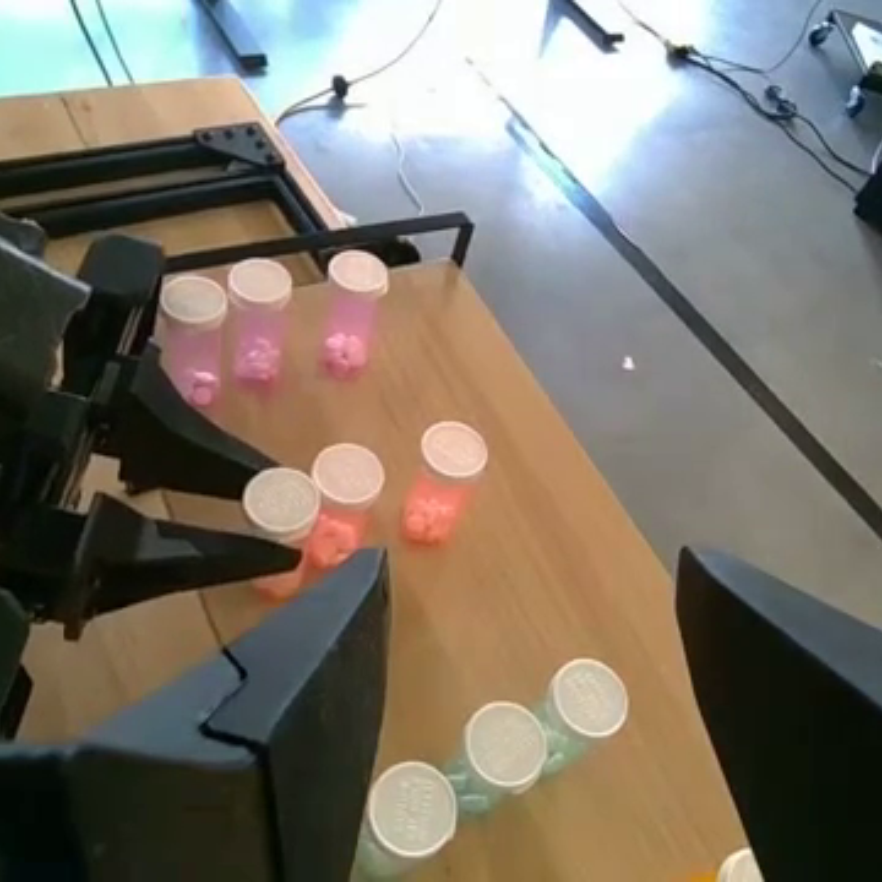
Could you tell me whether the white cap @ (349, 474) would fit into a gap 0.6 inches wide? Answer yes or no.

No.

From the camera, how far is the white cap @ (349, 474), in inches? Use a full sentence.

Seen from the camera, the white cap @ (349, 474) lies at a depth of 11.5 inches.

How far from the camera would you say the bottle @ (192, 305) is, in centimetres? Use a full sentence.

The bottle @ (192, 305) has a depth from the camera of 31.9 centimetres.

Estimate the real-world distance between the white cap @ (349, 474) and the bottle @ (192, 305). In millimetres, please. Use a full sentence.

The Euclidean distance from the white cap @ (349, 474) to the bottle @ (192, 305) measures 99 millimetres.

